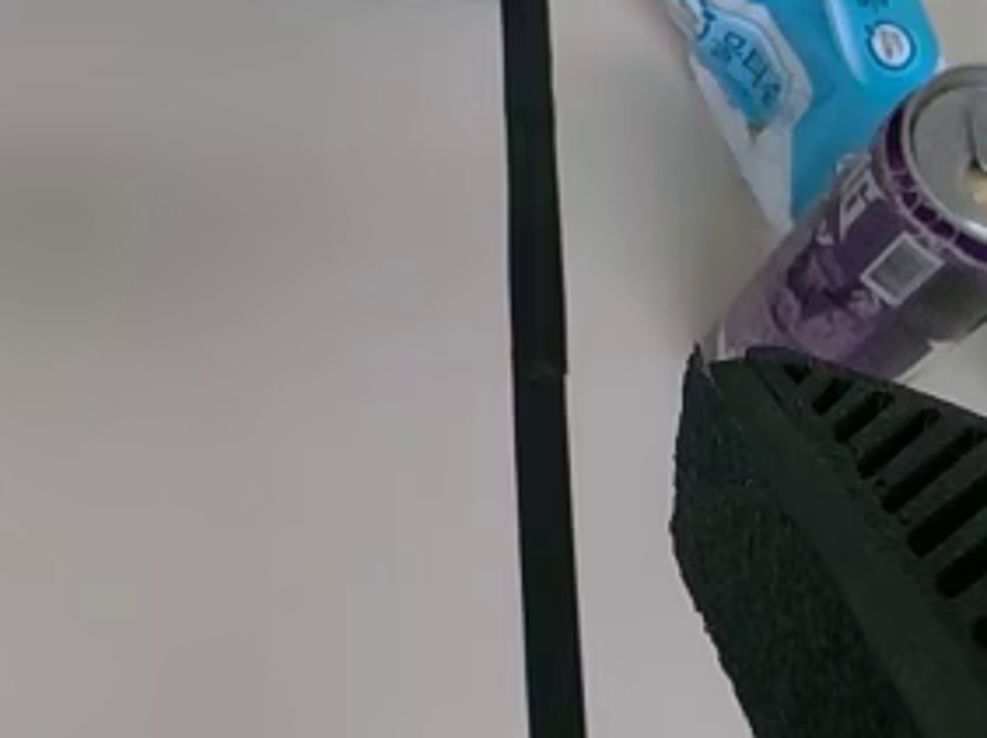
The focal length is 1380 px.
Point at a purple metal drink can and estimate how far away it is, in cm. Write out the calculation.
Pixel: (978, 190)
Opposite edges: (837, 175), (983, 321)
Apparent size = √((983 - 837)² + (321 - 175)²) = 206 px
True size ≈ 5.3 cm
Distance = focal length · true size / apparent size = 1380 · 5.3 / 206 = 35.5 cm
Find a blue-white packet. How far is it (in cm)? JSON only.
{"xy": [806, 26], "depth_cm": 47.0}
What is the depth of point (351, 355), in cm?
47.0
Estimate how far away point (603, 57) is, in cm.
52.9
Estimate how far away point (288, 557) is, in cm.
44.0
